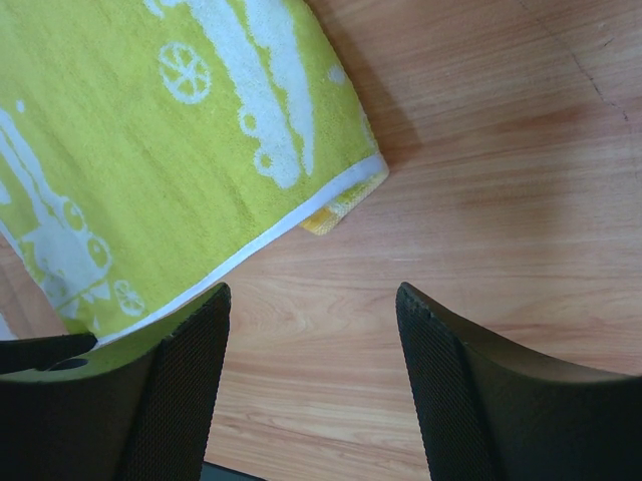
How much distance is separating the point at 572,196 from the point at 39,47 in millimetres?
331

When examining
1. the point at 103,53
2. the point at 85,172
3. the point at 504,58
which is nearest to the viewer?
the point at 504,58

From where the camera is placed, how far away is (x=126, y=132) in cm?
25.4

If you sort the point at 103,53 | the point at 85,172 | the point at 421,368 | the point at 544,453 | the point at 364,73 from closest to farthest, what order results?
the point at 544,453 < the point at 421,368 < the point at 364,73 < the point at 103,53 < the point at 85,172

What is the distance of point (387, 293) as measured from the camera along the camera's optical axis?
20.8cm

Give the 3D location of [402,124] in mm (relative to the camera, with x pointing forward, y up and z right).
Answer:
(170, 50, 38)

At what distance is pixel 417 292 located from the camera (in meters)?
0.131

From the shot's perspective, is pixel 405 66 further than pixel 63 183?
No

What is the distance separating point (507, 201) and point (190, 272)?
0.692ft

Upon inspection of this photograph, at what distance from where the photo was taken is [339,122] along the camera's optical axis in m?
0.173

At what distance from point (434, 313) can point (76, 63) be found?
0.274m

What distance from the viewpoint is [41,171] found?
0.321 meters

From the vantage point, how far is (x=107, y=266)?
12.94 inches

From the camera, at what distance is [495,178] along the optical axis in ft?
0.528

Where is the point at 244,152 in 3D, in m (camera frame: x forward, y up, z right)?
(0.212, 0.047, -0.039)

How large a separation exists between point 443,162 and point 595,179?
56 millimetres

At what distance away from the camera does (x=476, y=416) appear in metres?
0.076

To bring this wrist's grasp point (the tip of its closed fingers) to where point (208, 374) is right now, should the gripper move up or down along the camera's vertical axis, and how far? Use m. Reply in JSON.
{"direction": "down", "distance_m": 0.021}

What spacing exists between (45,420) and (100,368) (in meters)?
0.019

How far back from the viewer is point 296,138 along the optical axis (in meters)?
0.188

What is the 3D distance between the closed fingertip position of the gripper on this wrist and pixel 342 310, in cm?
8.2

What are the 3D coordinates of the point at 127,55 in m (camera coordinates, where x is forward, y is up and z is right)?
(0.229, 0.109, -0.112)

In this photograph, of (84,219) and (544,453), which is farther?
(84,219)

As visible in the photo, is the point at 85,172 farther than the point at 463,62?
Yes

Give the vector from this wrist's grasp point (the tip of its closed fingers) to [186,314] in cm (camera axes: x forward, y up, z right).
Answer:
(-4.1, -0.1, -3.5)

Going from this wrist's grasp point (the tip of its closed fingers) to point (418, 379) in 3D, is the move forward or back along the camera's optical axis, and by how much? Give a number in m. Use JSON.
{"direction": "back", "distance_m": 0.032}

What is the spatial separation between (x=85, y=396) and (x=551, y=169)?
6.46 inches
